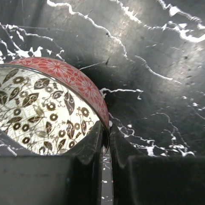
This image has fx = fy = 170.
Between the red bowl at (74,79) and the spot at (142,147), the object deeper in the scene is the spot at (142,147).
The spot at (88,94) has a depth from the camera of 5 inches.
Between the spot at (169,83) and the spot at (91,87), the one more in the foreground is the spot at (91,87).
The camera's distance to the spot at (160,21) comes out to 6 inches.
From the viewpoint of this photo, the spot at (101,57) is 7 inches away.
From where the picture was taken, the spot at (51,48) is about 7 inches away.
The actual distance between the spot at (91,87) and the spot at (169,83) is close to 3 inches.
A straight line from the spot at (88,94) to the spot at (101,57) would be 3 inches long.
